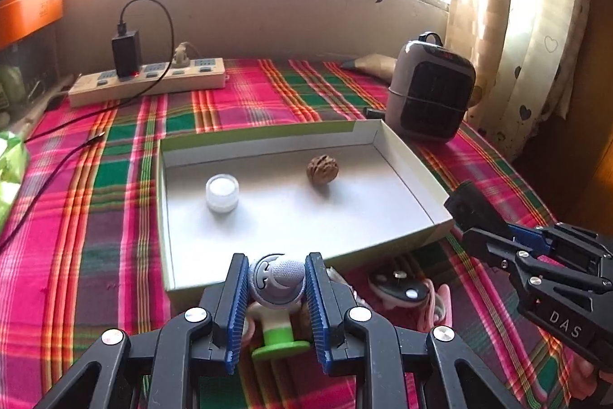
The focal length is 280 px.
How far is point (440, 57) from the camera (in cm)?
26.2
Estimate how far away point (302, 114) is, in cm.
35.2
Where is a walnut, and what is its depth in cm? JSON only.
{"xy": [321, 171], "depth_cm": 24.2}
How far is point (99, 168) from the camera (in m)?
0.244
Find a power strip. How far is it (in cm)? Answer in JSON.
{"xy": [204, 74], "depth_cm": 36.9}
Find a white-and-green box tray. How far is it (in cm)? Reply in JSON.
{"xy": [382, 206], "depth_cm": 24.7}
